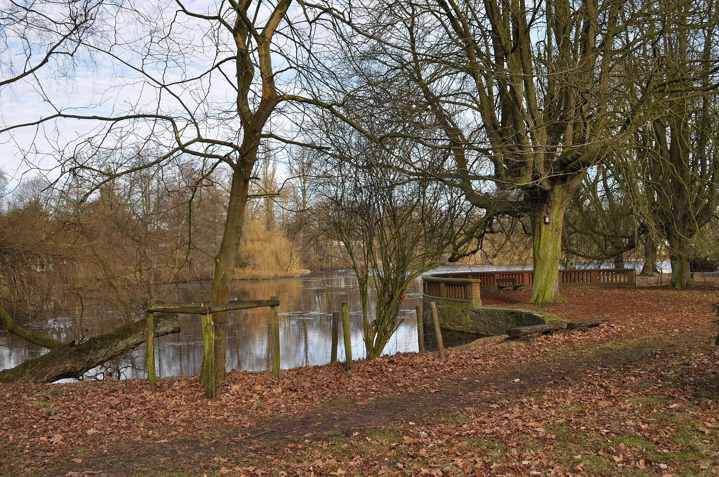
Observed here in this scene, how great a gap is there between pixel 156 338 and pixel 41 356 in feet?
15.4

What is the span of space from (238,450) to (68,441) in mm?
1823

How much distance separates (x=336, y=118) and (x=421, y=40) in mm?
3558

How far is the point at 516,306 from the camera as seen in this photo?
49.4ft

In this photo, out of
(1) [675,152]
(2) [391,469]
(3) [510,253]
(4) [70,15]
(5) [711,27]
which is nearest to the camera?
(2) [391,469]

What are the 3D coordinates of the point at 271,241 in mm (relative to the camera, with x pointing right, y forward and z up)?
(-6070, 36250, -229)

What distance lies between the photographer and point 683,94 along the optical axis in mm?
13883

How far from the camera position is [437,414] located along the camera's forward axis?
19.3 ft

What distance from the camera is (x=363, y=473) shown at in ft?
13.9

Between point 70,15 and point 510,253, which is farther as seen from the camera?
point 510,253

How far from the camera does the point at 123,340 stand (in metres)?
13.5

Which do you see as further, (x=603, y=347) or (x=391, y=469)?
(x=603, y=347)

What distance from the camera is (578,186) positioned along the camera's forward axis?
1538cm

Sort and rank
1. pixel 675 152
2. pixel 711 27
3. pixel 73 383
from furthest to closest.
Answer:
pixel 675 152
pixel 711 27
pixel 73 383

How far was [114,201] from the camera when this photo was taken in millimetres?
9977

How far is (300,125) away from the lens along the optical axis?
710 cm

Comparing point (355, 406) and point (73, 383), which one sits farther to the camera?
point (73, 383)

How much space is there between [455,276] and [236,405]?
15.9 metres

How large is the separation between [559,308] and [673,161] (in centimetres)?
908

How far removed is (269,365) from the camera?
14.6 m

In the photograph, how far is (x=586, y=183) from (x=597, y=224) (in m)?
3.62

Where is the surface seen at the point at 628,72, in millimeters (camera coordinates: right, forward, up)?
(6100, 11938, 3756)

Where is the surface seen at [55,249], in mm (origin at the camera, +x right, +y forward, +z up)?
(-8005, 13891, -282)
